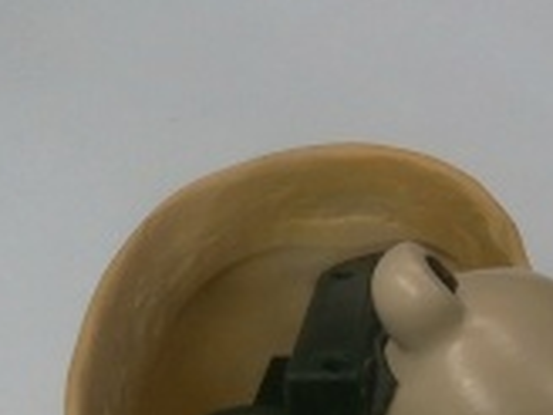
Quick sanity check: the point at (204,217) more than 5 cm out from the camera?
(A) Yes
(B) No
A
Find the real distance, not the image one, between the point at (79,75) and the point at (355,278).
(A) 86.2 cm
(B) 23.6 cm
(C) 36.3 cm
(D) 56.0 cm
B
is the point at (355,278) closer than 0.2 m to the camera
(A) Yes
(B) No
A
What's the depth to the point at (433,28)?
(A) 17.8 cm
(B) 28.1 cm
B
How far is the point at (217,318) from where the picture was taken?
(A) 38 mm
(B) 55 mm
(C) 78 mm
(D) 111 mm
D
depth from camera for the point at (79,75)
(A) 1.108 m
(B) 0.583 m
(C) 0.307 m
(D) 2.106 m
C
